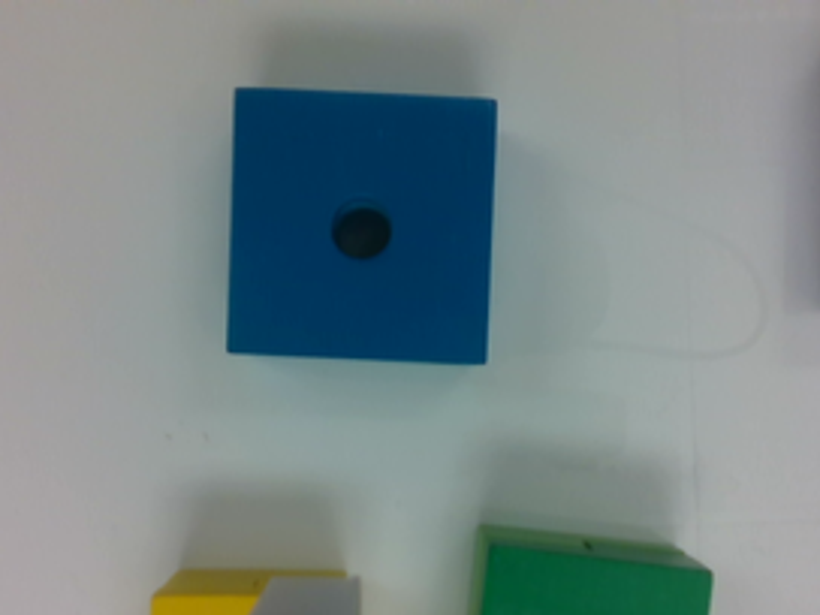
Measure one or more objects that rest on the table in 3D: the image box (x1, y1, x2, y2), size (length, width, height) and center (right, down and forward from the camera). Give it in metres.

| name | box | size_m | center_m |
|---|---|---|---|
| blue cube | [226, 87, 497, 365] | [0.068, 0.067, 0.028] | [-0.013, -0.020, 0.254] |

